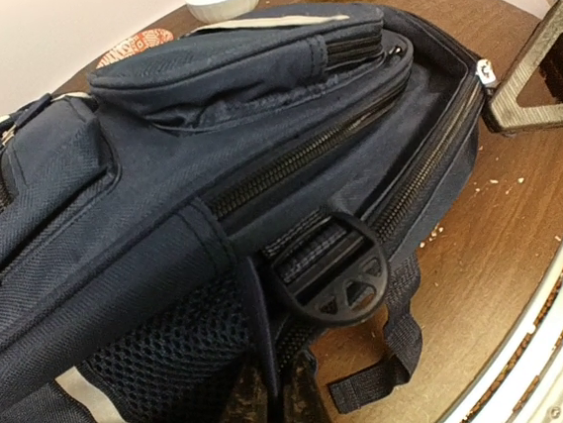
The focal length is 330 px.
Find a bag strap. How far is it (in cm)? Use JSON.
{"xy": [365, 387], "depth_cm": 20.2}
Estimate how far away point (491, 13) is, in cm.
41.7
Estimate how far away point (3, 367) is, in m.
0.066
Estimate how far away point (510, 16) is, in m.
0.410
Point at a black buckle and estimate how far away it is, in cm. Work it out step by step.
Position in the image: (338, 291)
Endpoints: (291, 309), (378, 243)
Size in the image = √((378 - 291)² + (309 - 243)²) = 109 px
True size ≈ 3.1 cm
Depth = focal length · true size / size in the image = 330 · 3.1 / 109 = 9.4 cm
